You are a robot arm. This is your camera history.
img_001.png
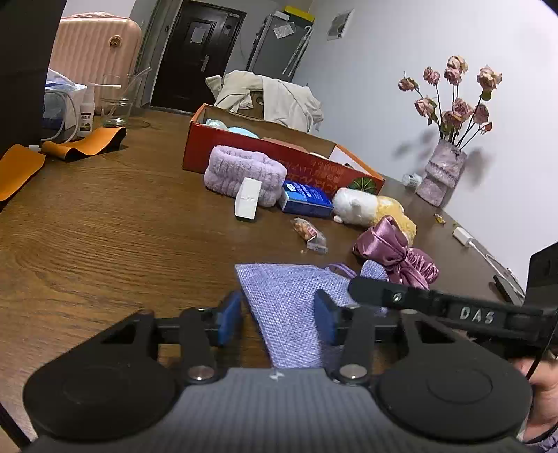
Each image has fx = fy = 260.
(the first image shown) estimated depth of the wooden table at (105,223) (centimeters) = 20
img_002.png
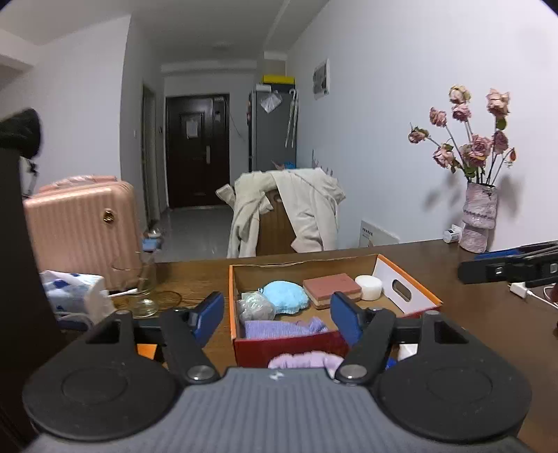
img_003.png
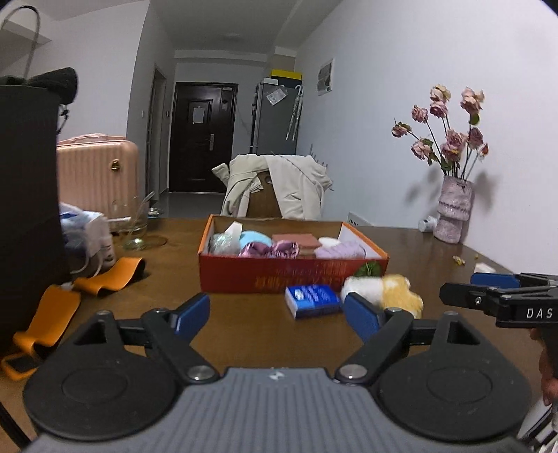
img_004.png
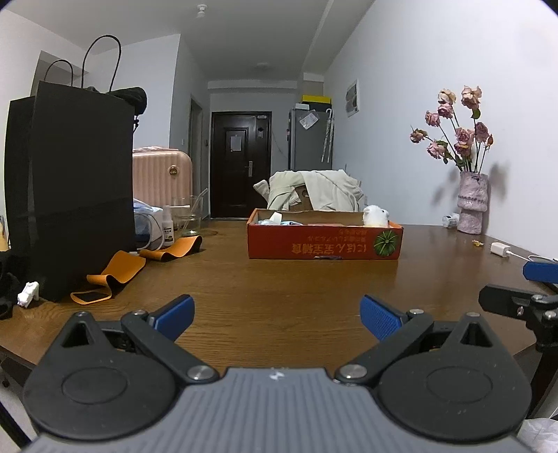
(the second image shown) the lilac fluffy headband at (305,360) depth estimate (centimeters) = 28
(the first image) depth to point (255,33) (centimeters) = 361
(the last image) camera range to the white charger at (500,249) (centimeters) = 53
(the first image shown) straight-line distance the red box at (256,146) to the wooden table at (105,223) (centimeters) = 22
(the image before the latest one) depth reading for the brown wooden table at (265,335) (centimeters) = 33
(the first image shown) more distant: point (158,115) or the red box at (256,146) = point (158,115)
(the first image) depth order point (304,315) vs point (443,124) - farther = point (443,124)
